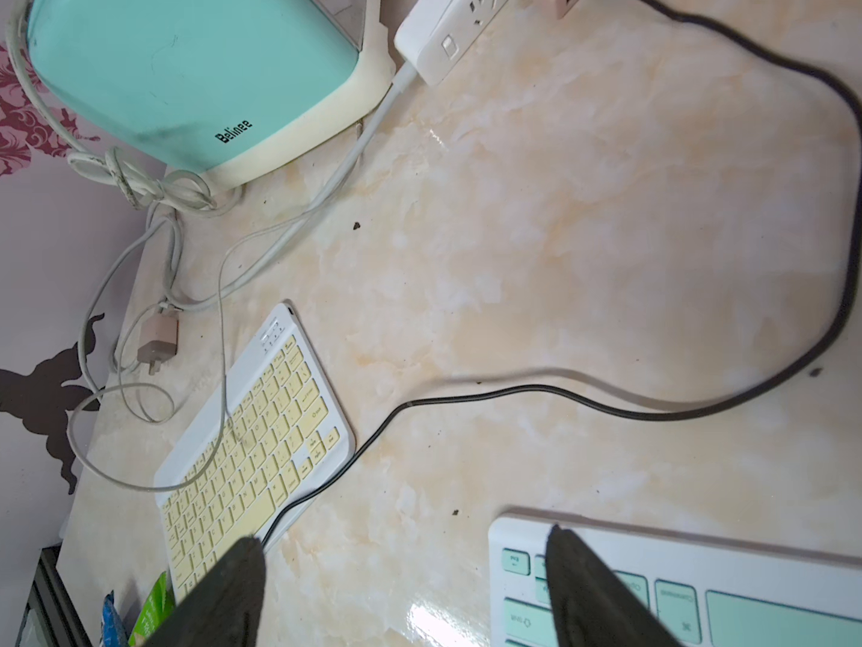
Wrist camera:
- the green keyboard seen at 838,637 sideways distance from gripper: Right: 15.1cm.
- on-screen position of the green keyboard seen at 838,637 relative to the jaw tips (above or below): Below.
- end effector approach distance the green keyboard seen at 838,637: 1.9cm.
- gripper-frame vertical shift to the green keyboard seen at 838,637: Down: 6.4cm.
